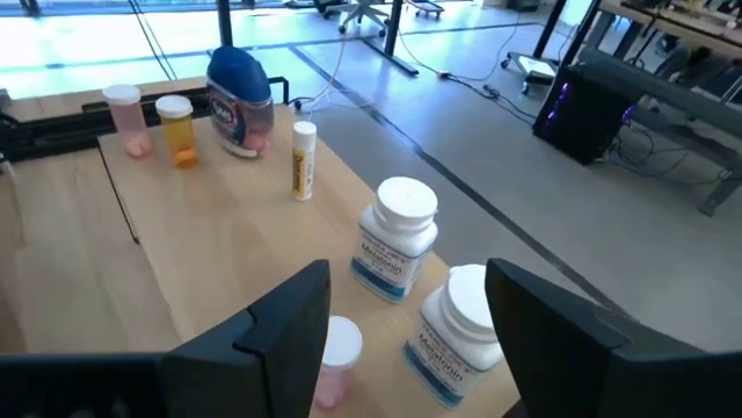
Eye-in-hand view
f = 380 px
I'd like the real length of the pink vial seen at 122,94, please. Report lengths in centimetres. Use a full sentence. The estimate for the length of the pink vial seen at 122,94 is 6.4 cm.
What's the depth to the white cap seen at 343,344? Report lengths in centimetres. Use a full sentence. The white cap seen at 343,344 has a depth from the camera of 18.3 cm.
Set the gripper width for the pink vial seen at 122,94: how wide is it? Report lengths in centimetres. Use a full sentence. From the image, the width of the pink vial seen at 122,94 is estimated at 2.4 cm.
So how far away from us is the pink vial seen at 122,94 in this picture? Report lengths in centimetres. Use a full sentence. The image puts the pink vial seen at 122,94 at a depth of 31.0 cm.
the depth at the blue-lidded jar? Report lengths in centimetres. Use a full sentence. The depth of the blue-lidded jar is 32.0 cm.
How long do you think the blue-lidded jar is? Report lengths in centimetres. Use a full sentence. The longest side of the blue-lidded jar is approximately 9.7 cm.
